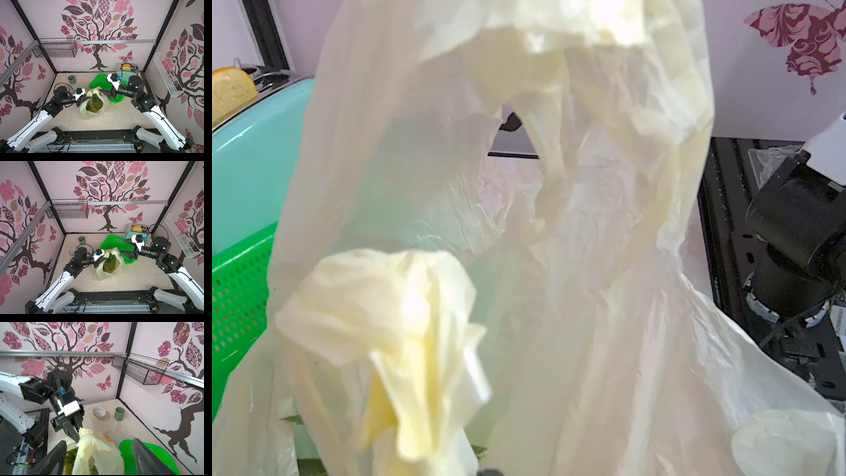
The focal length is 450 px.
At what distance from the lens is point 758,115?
74.5cm

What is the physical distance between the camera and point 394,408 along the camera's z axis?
69 mm

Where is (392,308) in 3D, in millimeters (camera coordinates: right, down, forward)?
(-22, 11, 70)

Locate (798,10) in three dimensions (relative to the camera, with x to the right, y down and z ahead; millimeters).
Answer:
(334, -273, 653)

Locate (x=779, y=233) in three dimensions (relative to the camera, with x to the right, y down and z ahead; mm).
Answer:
(206, -3, 431)

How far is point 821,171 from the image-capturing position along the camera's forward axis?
412mm

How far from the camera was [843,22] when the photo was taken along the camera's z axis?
25.81 inches

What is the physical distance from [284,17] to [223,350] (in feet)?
1.851

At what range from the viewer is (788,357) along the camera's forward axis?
462mm

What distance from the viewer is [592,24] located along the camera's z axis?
7.7 cm

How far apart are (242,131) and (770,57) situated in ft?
2.253

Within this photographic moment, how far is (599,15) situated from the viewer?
7.7cm

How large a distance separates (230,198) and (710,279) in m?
0.537

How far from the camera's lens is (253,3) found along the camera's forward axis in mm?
702

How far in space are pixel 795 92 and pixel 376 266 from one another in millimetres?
778

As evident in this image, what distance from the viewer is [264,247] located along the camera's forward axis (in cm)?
44.3
